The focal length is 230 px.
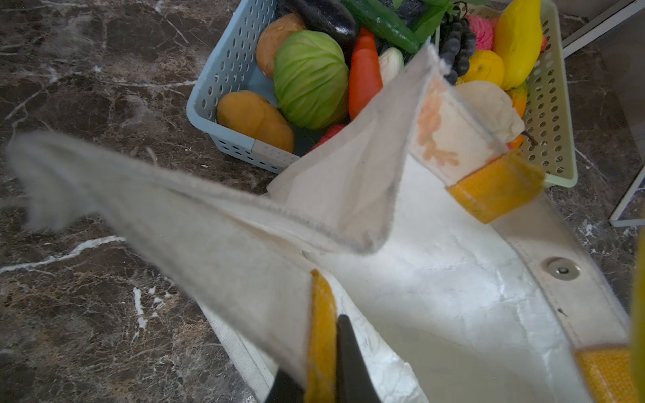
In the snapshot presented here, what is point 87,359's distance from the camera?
21.7 cm

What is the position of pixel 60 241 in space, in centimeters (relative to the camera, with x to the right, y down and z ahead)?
(-26.7, 3.8, 23.0)

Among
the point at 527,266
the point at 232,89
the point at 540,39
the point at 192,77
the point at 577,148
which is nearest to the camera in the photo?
the point at 527,266

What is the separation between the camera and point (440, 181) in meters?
0.128

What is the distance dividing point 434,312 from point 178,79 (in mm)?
395

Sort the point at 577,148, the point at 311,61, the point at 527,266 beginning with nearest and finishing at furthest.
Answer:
the point at 527,266 → the point at 311,61 → the point at 577,148

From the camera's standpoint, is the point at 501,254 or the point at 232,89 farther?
the point at 232,89

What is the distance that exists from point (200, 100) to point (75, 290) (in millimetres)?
218

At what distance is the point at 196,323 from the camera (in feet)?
0.790

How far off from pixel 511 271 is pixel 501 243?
0.034 meters

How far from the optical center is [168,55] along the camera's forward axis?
293 mm

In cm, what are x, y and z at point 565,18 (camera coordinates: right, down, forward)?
(54.9, -38.3, 50.3)

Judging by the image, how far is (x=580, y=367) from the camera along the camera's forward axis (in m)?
0.168

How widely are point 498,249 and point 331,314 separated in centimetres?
15.0

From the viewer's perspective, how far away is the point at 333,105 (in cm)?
23.9

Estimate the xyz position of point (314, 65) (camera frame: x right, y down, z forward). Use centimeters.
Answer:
(-0.5, -12.6, 22.2)

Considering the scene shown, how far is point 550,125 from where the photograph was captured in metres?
0.327

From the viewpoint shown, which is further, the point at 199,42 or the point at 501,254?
the point at 199,42

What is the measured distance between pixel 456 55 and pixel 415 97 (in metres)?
0.269

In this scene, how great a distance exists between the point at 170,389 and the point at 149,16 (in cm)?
42.0

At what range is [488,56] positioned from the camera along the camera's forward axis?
309 millimetres

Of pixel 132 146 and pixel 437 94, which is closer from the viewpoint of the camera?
pixel 437 94

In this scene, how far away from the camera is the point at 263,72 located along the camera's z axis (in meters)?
0.292
